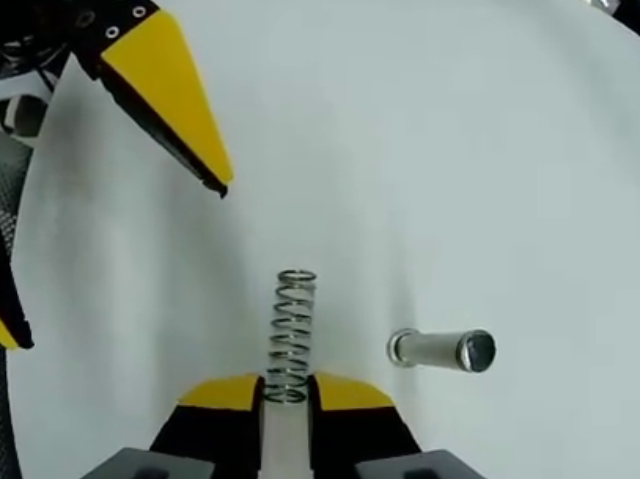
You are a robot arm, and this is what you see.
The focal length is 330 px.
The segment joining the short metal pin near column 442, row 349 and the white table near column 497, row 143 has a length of 13.8 cm.
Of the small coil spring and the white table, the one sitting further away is the white table.
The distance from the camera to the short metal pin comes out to 8.2 cm.
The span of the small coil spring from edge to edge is 1.5 cm.
